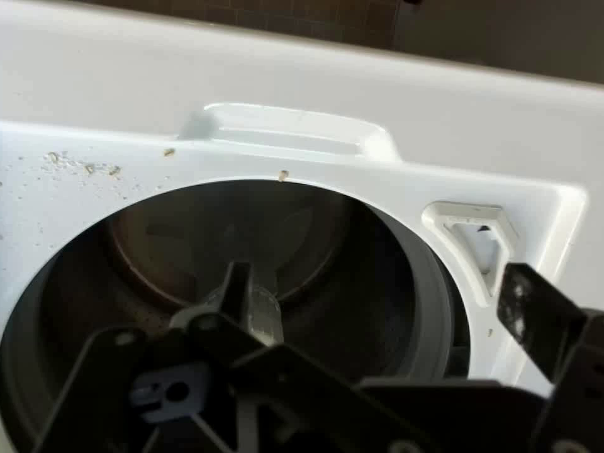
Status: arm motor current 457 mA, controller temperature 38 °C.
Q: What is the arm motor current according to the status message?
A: 457 mA
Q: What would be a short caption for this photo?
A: Gripper above an open top-loading washer
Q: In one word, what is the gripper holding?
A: Nothing
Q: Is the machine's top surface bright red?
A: No, it's white.
Q: Which is closest to the camera between the angular white fitting @ (466, 211) and the spot at pixel (223, 142)?
A: the spot at pixel (223, 142)
Q: Give the 3D distance separating the angular white fitting @ (466, 211) and the spot at pixel (192, 408). Answer in inches. Round it.
A: about 14 inches
